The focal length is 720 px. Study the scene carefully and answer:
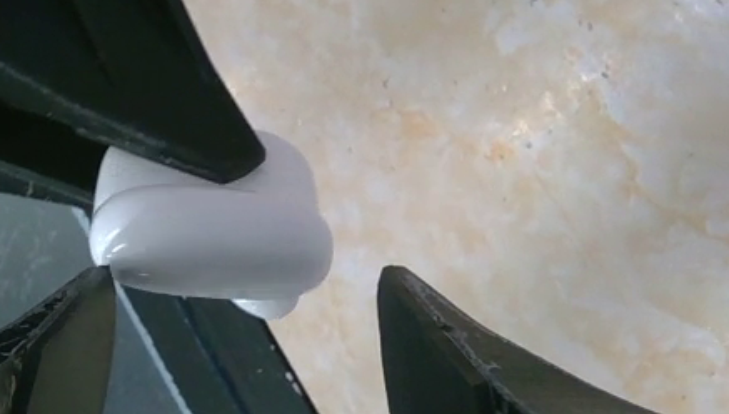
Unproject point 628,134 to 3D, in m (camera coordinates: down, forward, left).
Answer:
(-0.032, 0.333, -0.114)

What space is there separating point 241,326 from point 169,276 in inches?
14.19

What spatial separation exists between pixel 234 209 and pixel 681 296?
0.830 ft

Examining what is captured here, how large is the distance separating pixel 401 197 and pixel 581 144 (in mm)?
102

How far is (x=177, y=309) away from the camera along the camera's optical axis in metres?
0.53

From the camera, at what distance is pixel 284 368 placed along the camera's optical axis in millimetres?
489

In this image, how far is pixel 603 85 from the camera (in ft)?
1.09

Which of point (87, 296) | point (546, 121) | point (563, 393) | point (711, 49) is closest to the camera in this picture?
point (563, 393)

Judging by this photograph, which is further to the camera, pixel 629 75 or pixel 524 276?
pixel 524 276

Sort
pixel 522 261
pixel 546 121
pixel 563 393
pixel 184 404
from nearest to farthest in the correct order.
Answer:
pixel 563 393 < pixel 546 121 < pixel 522 261 < pixel 184 404

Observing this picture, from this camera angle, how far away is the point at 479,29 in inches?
14.06

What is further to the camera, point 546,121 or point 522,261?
point 522,261

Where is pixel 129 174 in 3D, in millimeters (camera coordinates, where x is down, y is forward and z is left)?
(-7, 159, 54)

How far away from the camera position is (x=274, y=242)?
0.495 feet

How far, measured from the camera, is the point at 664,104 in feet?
1.05

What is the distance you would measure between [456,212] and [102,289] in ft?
0.91

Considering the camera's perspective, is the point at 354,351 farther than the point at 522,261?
Yes

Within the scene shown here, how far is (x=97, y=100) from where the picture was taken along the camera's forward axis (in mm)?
155

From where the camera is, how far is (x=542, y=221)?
36.4 cm

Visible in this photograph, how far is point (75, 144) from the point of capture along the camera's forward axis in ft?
0.60

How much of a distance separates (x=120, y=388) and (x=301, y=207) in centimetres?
50.9

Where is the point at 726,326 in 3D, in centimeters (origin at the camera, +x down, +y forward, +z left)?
(5.0, 33.1, -15.2)

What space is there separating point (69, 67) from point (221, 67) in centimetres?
30.6
